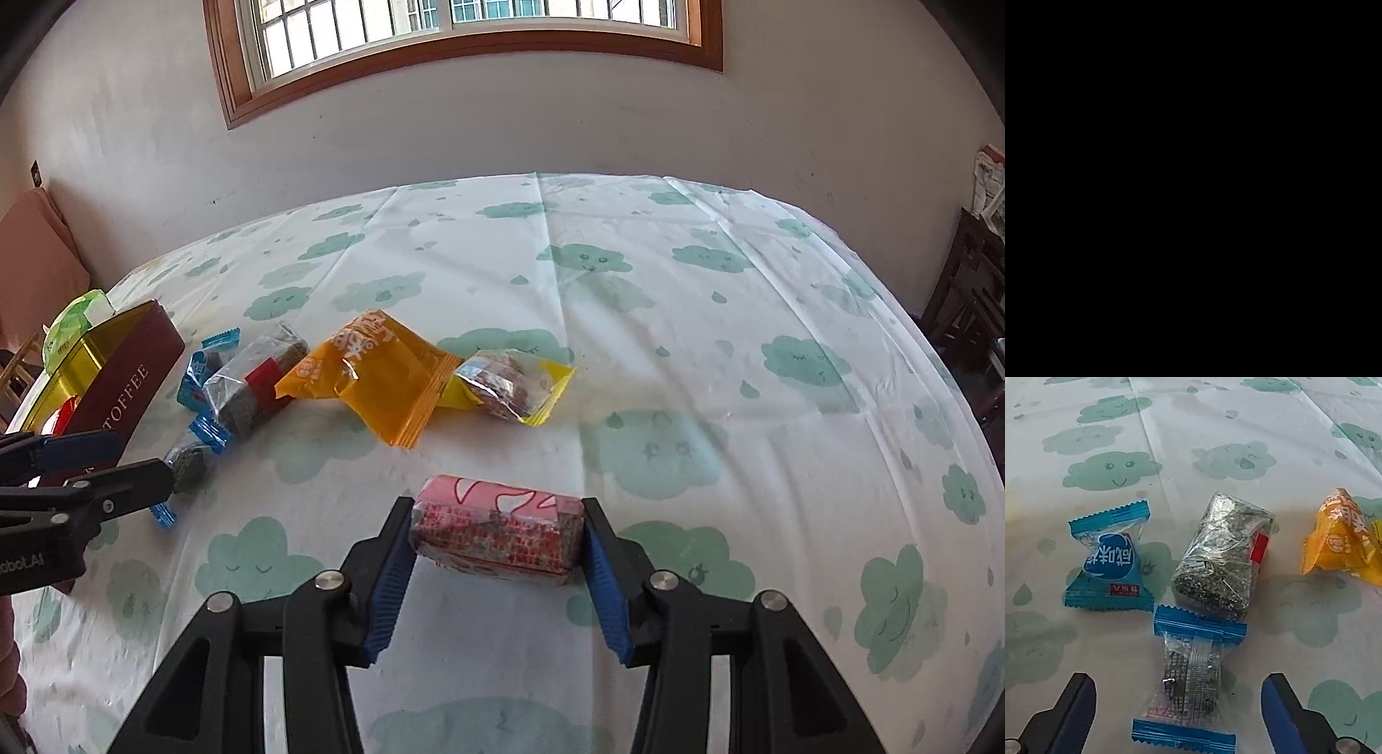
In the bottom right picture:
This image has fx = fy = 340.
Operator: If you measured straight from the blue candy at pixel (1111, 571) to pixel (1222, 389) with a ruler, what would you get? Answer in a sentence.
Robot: Pixel (1222, 389) lies at a distance from the blue candy at pixel (1111, 571) of about 0.258 meters.
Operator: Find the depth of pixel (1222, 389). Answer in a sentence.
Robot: Pixel (1222, 389) lies at roughly 0.323 meters from the camera.
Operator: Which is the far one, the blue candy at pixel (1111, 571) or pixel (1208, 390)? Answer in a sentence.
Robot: For the blue candy at pixel (1111, 571) versus pixel (1208, 390), the deeper object is pixel (1208, 390).
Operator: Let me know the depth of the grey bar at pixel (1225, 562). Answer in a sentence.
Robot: The camera's distance to the grey bar at pixel (1225, 562) comes out to 0.155 meters.
